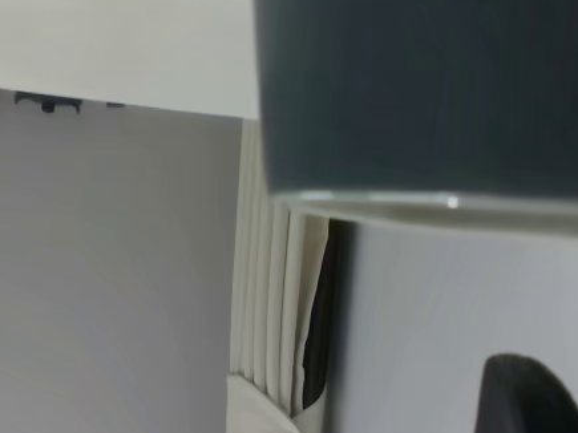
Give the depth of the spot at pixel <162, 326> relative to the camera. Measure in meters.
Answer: 1.42 m
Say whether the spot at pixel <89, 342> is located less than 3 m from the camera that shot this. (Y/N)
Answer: Y
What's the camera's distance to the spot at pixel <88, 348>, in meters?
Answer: 1.39 m
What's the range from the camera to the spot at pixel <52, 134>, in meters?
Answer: 1.43 m
